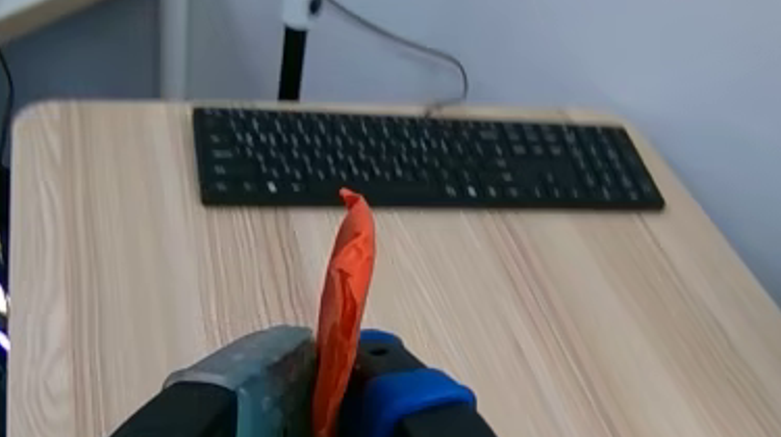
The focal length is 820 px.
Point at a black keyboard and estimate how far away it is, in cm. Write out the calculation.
Pixel: (425, 161)
Edges: (196, 156), (642, 161)
Size in pixels = √((642 − 196)² + (161 − 156)²) = 446 px
Real size ≈ 40.5 cm
Distance from the camera = focal length × real size / size in pixels = 820 × 40.5 / 446 = 74.5 cm
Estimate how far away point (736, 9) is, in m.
0.733
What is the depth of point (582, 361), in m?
0.594
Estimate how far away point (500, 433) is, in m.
0.535
